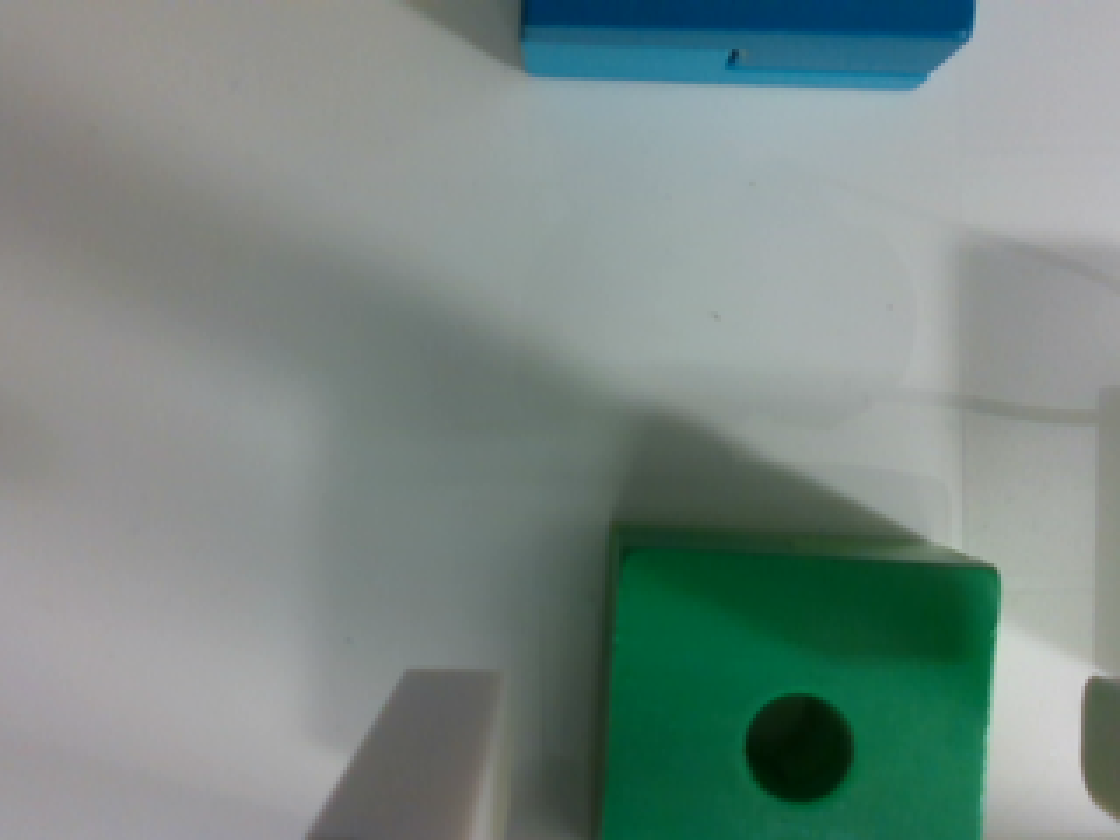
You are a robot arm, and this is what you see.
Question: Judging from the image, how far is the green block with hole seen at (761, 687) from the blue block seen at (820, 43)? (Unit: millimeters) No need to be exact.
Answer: 102

